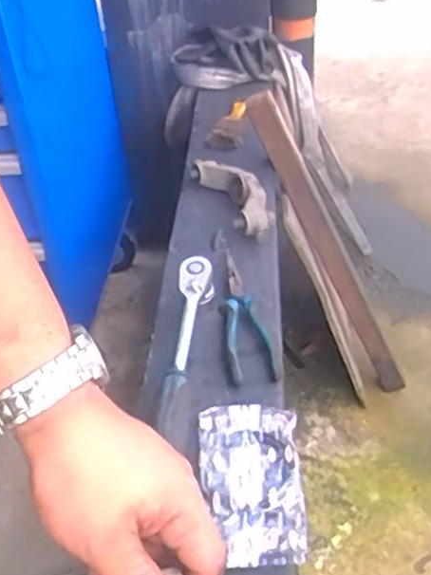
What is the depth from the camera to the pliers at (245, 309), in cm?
67.3
